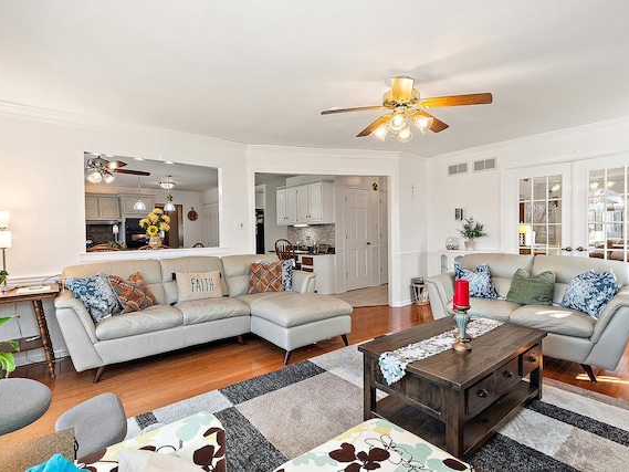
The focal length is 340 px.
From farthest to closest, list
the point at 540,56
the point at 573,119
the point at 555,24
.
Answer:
the point at 573,119 → the point at 540,56 → the point at 555,24

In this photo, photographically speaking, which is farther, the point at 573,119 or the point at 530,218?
the point at 530,218

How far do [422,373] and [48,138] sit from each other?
4054mm

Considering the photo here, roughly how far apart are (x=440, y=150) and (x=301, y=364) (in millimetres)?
4035

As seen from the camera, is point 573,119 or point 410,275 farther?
point 410,275

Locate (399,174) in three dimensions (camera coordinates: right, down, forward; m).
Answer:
(1.37, -1.00, 5.48)

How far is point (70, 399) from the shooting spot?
8.46ft

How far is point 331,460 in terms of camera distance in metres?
1.27

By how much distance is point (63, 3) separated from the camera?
5.98 feet

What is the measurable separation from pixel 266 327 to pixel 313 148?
2.78m

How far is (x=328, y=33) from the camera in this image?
212 cm

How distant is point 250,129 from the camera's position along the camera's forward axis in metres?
4.08

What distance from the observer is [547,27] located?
209cm

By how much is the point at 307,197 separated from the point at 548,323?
4886 mm

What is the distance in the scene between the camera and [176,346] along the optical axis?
324cm

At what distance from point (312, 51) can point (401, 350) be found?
2056mm

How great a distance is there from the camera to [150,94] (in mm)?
3026

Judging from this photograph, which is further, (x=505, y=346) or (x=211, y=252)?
(x=211, y=252)

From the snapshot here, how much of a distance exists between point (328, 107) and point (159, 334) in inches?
106

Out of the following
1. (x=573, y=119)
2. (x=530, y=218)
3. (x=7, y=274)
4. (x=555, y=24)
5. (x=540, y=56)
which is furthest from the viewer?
(x=530, y=218)

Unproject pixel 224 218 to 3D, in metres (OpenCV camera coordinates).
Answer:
(-1.22, -0.24, 4.64)

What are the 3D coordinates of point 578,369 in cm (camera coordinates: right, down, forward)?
(232, 117, 300)

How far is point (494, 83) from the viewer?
2889 millimetres
